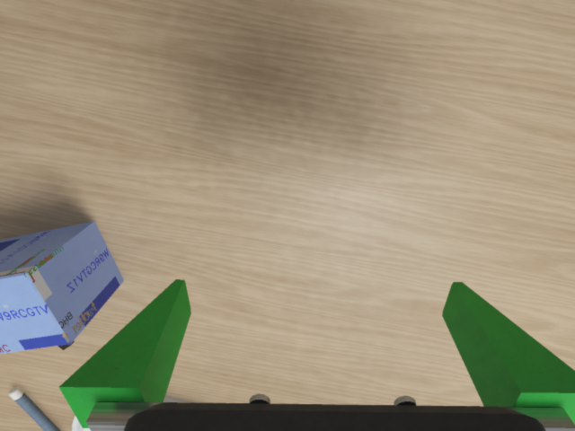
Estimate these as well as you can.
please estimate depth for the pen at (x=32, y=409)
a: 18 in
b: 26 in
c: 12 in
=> c
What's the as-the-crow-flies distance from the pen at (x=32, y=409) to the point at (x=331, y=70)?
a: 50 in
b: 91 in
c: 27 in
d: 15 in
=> d
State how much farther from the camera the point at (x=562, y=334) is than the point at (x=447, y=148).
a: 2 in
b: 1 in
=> a
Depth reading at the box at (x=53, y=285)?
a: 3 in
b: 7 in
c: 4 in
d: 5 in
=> b
